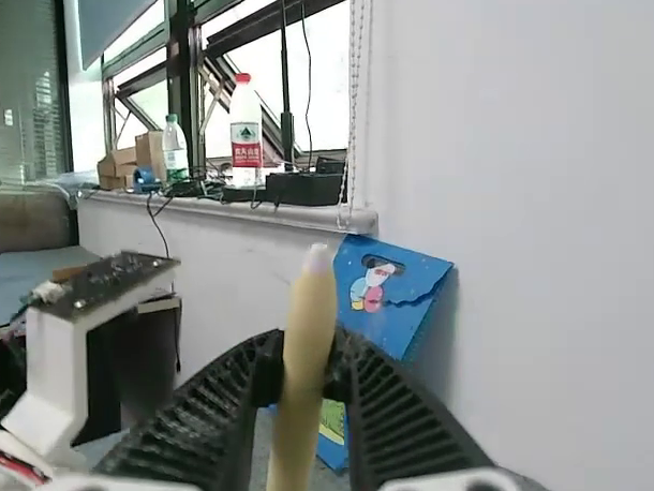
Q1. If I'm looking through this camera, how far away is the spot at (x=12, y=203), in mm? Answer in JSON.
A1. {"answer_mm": 2460}

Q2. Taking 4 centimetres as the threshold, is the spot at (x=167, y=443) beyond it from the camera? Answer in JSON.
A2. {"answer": true}

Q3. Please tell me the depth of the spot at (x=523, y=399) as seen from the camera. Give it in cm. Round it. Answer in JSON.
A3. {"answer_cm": 52}

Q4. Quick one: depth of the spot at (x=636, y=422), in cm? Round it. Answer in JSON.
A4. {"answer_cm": 43}

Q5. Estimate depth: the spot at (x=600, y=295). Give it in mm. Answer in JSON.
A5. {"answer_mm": 446}

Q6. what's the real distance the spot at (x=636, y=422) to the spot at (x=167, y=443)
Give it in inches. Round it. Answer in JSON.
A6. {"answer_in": 19}

